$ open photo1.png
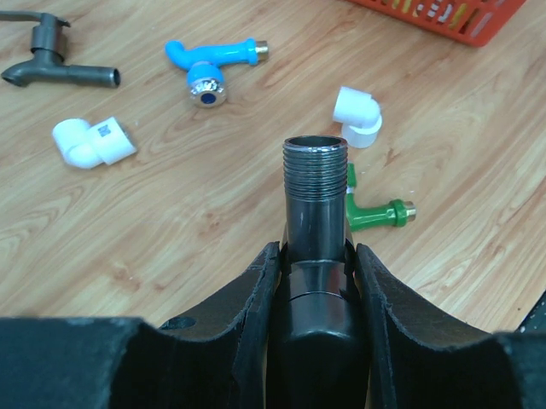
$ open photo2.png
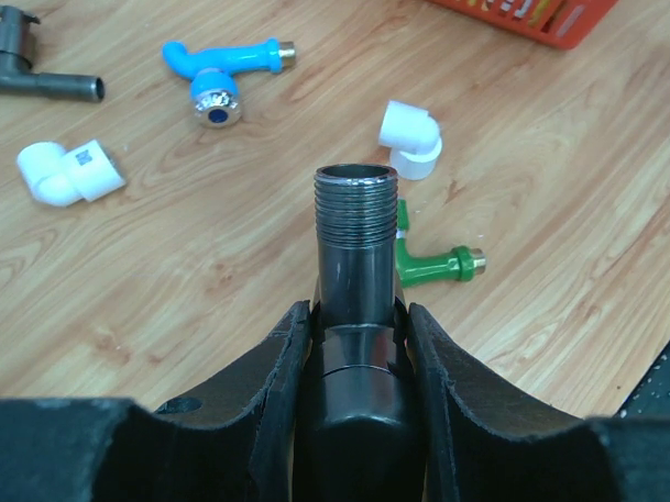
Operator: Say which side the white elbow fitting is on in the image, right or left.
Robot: Left.
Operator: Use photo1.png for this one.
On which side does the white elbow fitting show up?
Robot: Left.
